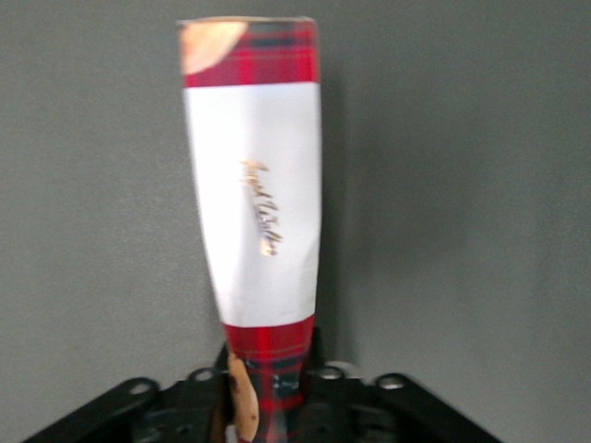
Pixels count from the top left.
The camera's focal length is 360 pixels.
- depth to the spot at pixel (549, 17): 18 cm.
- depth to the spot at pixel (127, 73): 17 cm.
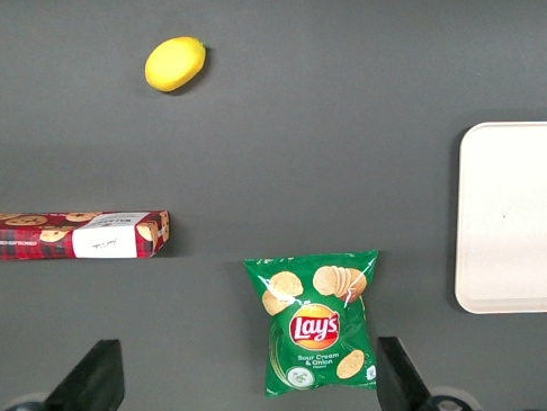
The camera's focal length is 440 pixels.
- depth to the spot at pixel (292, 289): 54 cm.
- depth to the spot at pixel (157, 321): 62 cm.
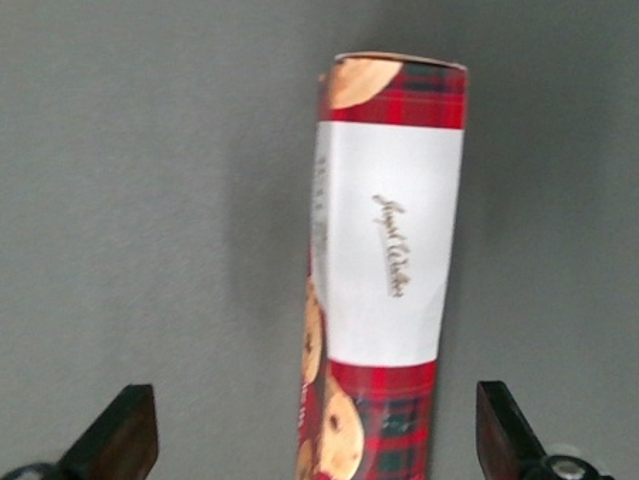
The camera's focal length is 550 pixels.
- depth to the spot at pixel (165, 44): 23 cm.
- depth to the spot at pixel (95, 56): 23 cm.
